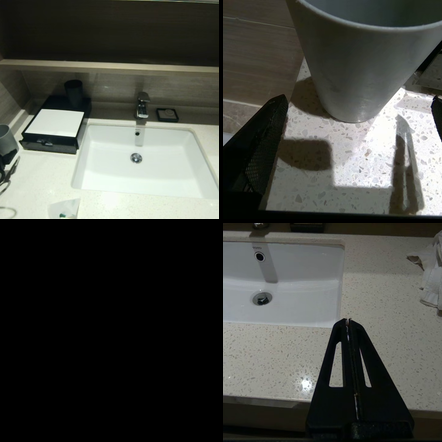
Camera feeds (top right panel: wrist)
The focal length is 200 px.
line length pixel (338, 32) to the grey cup at pixel (359, 66)	1.9 centimetres
farther target (pixel (330, 66), pixel (338, 32))	pixel (330, 66)
point-to-point distance pixel (406, 55)–pixel (399, 12)	6.4 centimetres
spatial distance pixel (330, 66) to pixel (251, 156)	4.8 centimetres
the grey cup at pixel (359, 66) distance to camera	7.7 centimetres
pixel (399, 12) camera distance	11.7 centimetres
d(pixel (382, 154), pixel (365, 54))	10.3 centimetres
